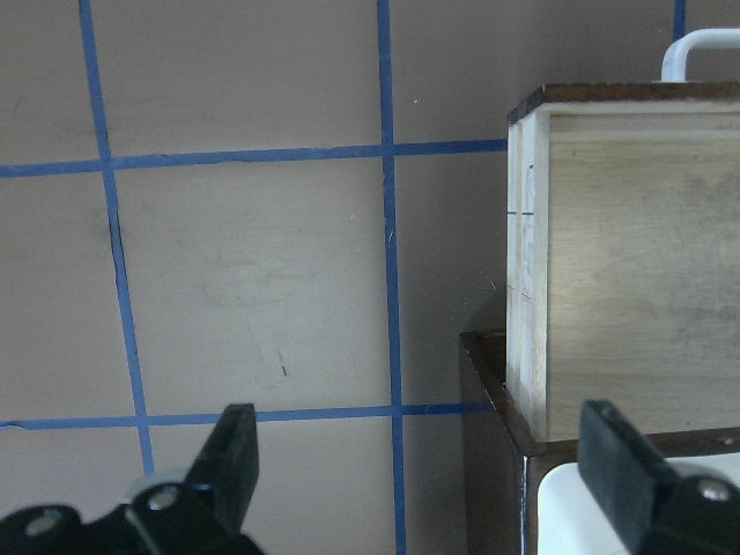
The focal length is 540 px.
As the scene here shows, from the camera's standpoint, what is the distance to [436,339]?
48.7cm

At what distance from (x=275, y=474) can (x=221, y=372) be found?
0.368 ft

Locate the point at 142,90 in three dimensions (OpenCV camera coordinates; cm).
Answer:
(-19.5, -15.3, 44.5)

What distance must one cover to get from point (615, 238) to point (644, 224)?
0.067 ft

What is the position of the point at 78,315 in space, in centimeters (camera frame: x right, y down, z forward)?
(-27.0, 3.5, 48.3)

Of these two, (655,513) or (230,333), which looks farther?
(230,333)

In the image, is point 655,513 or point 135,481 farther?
point 135,481

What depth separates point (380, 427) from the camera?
19.83 inches

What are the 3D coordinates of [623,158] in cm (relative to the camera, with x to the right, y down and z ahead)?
(15.5, -7.4, 34.3)

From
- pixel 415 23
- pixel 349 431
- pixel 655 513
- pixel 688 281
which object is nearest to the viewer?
pixel 655 513

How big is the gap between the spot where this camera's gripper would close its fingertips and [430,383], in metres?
0.343

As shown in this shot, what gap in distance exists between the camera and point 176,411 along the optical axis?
501 mm

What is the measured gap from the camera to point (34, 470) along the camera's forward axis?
51.3cm

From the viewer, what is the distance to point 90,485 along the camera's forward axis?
0.516 m

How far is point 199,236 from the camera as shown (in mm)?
469

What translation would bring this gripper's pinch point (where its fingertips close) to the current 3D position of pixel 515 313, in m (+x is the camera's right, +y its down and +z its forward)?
(0.079, -0.013, 0.202)

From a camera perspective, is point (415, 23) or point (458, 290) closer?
point (415, 23)

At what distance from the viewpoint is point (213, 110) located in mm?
448

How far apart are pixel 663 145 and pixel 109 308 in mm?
457

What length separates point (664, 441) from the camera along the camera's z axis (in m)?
0.291

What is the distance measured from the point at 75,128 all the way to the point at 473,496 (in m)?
0.457

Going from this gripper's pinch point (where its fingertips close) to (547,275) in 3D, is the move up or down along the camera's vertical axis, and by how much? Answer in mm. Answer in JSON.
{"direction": "up", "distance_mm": 39}

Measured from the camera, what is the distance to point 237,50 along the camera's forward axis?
438 millimetres

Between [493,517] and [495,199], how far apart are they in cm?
25.0

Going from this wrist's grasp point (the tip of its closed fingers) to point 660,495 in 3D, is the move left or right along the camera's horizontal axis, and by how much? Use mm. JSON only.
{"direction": "right", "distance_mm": 42}

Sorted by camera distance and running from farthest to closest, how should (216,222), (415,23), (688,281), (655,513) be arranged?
(216,222) → (415,23) → (688,281) → (655,513)

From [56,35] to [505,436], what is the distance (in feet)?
1.508
